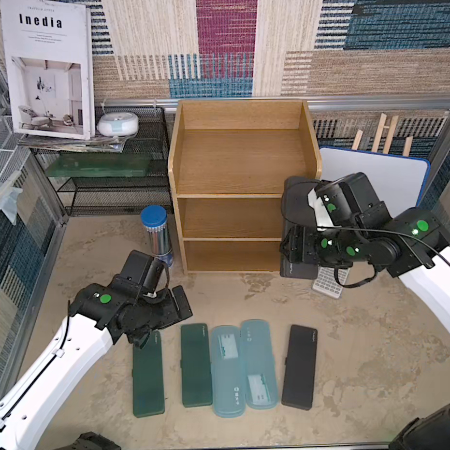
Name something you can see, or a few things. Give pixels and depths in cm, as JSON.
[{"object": "black wire rack", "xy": [139, 177], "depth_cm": 95.9}, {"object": "white round device", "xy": [110, 124], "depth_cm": 87.3}, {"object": "green tray on rack", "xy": [67, 165], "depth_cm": 100.8}, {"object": "Inedia white magazine", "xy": [51, 64], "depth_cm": 79.5}]
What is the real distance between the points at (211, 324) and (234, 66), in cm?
65.4
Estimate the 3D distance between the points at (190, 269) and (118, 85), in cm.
52.2
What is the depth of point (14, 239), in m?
1.011
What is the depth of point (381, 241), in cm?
45.2
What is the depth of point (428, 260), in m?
0.435
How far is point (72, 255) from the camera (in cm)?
113.0
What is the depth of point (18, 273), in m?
1.025
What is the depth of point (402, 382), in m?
0.875
